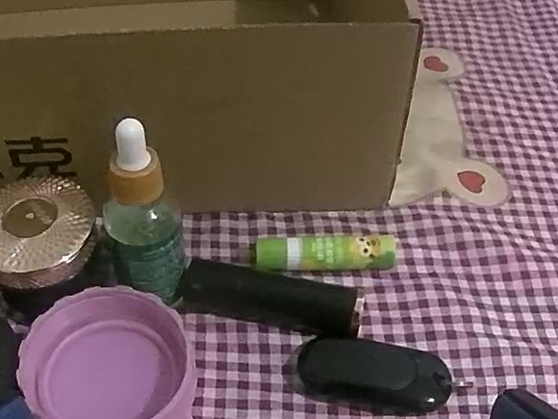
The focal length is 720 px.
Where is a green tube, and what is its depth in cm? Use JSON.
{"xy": [327, 254], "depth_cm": 33.1}
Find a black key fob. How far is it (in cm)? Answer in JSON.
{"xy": [370, 379], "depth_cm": 28.7}
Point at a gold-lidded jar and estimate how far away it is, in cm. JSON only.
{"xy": [31, 244], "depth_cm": 29.4}
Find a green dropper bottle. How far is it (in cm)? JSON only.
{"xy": [139, 224], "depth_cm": 28.5}
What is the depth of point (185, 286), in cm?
31.5
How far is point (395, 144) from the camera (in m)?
0.331
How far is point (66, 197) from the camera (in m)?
0.312
